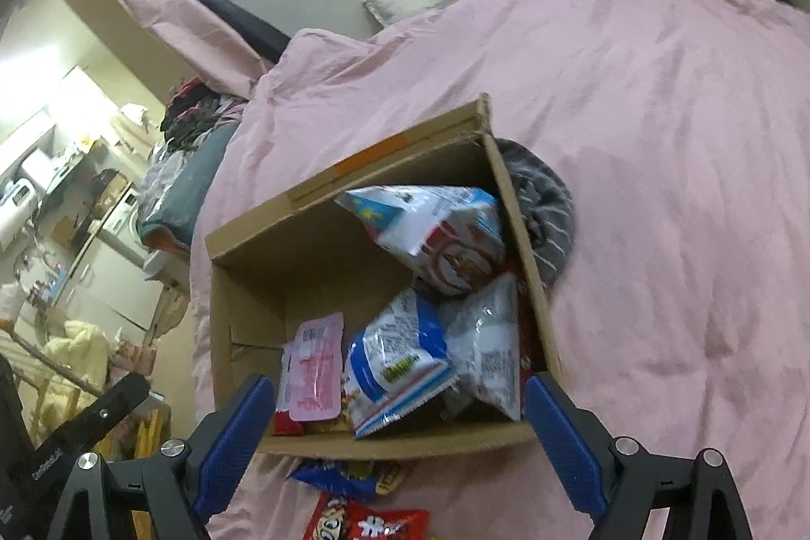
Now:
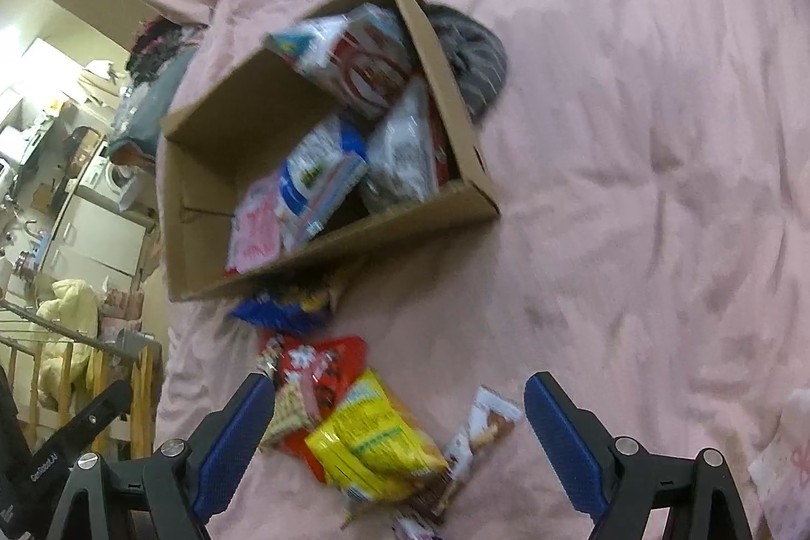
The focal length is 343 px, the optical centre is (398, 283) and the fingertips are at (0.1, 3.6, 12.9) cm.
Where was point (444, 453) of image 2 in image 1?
out of view
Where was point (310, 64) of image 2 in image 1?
[397, 243]
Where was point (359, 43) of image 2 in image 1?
[456, 233]
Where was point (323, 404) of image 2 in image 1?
out of view
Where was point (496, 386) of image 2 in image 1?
out of view
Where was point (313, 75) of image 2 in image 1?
[397, 254]
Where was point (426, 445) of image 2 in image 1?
out of view
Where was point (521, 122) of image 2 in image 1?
[590, 299]
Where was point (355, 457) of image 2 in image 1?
out of view
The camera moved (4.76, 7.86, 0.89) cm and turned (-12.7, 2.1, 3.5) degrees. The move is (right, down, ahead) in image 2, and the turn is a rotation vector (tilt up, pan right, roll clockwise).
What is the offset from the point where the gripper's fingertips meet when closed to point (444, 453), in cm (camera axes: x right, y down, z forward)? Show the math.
Same point in image 1: out of view, so can't triangulate
Estimated depth ≈ 18.6 cm
Right of the camera ≈ 2.7 cm
Down from the camera ≈ 10.2 cm
From the fingertips = (right, down, depth) - fingertips = (2.7, 10.2, 18.6) - (0.1, 3.6, 12.9) = (2.6, 6.6, 5.7) cm
Would closing now pinch that exact spot? no
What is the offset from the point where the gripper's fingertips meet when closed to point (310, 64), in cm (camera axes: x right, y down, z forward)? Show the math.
Same point in image 1: (397, 243)
Lens distortion: too large to triangulate
Estimated depth ≈ 18.9 cm
Right of the camera ≈ -5.9 cm
Down from the camera ≈ -14.6 cm
From the fingertips = (right, down, depth) - fingertips = (-5.9, -14.6, 18.9) - (0.1, 3.6, 12.9) = (-6.0, -18.2, 6.0) cm
Would closing now pinch that exact spot? no
